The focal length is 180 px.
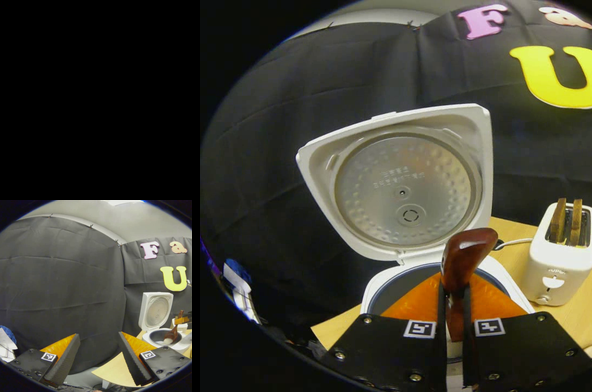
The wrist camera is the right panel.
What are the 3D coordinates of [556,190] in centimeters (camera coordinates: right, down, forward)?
(53.9, -2.4, 41.7)

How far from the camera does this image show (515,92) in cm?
40.4

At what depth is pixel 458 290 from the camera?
3.89 inches

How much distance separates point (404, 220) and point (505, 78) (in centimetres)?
65.0

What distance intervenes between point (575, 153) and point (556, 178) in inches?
4.94

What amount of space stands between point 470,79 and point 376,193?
27.30 inches

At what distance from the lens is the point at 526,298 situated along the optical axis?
0.730 feet

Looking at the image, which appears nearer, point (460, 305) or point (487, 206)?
point (460, 305)

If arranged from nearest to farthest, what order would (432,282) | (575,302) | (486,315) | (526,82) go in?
(486,315) < (432,282) < (575,302) < (526,82)

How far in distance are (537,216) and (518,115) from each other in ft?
1.481

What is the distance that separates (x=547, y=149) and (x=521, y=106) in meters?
0.191

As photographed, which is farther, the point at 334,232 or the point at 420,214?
the point at 334,232

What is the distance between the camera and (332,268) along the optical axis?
0.853m

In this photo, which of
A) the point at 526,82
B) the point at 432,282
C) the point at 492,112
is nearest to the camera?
the point at 432,282

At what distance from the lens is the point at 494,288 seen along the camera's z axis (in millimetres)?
90

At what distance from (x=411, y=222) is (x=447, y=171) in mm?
94

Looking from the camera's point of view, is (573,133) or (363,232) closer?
(363,232)

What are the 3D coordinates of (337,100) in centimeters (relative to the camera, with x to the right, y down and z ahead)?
(-37.0, -56.8, 78.9)

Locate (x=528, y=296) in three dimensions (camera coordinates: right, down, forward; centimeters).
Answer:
(23.9, 23.4, 21.7)

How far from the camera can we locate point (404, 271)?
27.0cm

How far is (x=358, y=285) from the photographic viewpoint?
93.5 centimetres

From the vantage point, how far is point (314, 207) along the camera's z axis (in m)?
0.802

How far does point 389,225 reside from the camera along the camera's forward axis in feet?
0.800
